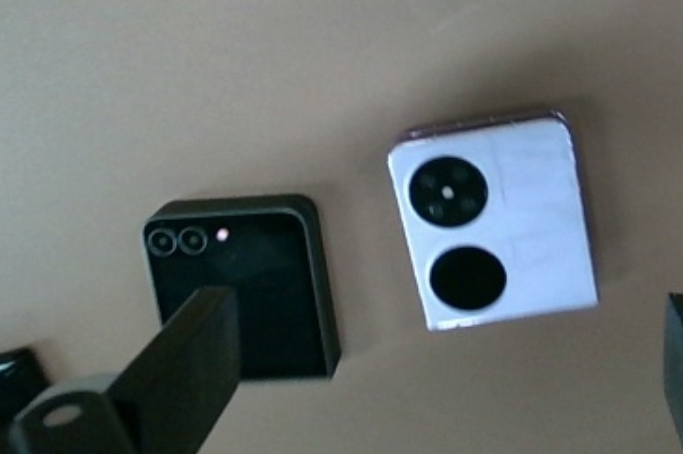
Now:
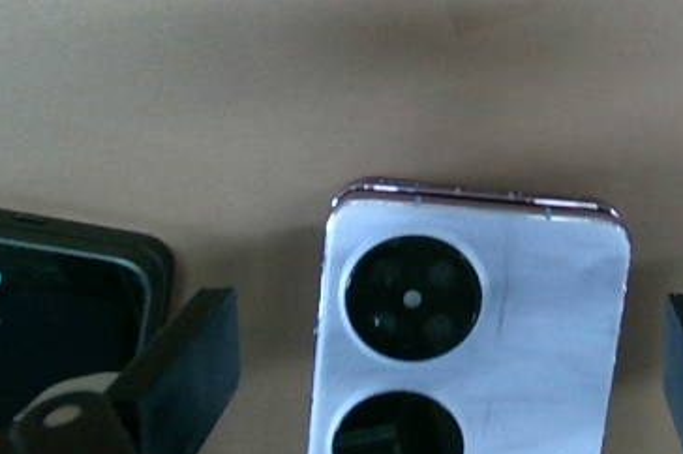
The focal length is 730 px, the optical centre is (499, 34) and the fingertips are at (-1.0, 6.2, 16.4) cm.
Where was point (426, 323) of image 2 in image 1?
[460, 204]
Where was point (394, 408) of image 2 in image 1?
[459, 255]
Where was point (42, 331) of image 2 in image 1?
[257, 256]
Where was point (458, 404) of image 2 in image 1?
[494, 246]
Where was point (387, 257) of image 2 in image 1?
[426, 173]
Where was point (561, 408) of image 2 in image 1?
[556, 235]
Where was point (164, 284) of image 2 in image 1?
[312, 216]
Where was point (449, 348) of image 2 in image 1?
[477, 215]
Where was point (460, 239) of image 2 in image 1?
[464, 153]
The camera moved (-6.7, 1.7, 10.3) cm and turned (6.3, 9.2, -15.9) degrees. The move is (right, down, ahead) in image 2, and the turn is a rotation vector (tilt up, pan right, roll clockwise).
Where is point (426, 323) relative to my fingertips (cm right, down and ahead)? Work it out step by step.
Same point in image 1: (460, 204)
Lens distortion: small
Without the rotation = (460, 204) rotated by (-6.3, -9.2, 15.9) degrees = (279, 261)
Parallax in x = 279 - 426 = -147 px
Pixels from centre = 279 - 499 = -220 px
Depth = (focal length × move right - pixels from centre × move ahead) / parallax = (730 × (-6.7) - (-220) × 10.3) / (-147) = (-4891 - (-2266)) / (-147) = -2625 / (-147) = 17.9 cm
Right of the camera = (x - centre x) × depth / focal length = (426 - 499) × 17.9 / 730 = -1.8 cm
Down from the camera = (y - centre y) × depth / focal length = (323 - 34) × 17.9 / 730 = 7.1 cm
From the fingertips = (right, down, depth) - fingertips = (-1.8, 7.1, 17.9) - (-1.0, 6.2, 16.4) = (-0.8, 0.9, 1.5) cm
Would closing now pinch that exact spot? maybe
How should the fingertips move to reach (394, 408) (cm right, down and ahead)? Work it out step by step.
Same point in image 1: (459, 255)
Lens distortion: small
Without the rotation = (459, 255) rotated by (-6.3, -9.2, 15.9) degrees = (261, 315)
Parallax in x = 261 - 394 = -133 px
Pixels from centre = 261 - 499 = -238 px
Depth = (focal length × move right - pixels from centre × move ahead) / parallax = (730 × (-6.7) - (-238) × 10.3) / (-133) = (-4891 - (-2451.4)) / (-133) = -2439.6 / (-133) = 18.3 cm
Right of the camera = (x - centre x) × depth / focal length = (394 - 499) × 18.3 / 730 = -2.6 cm
Down from the camera = (y - centre y) × depth / focal length = (408 - 34) × 18.3 / 730 = 9.4 cm
From the fingertips = (right, down, depth) - fingertips = (-2.6, 9.4, 18.3) - (-1.0, 6.2, 16.4) = (-1.6, 3.2, 1.9) cm
Would closing now pinch that exact spot? no
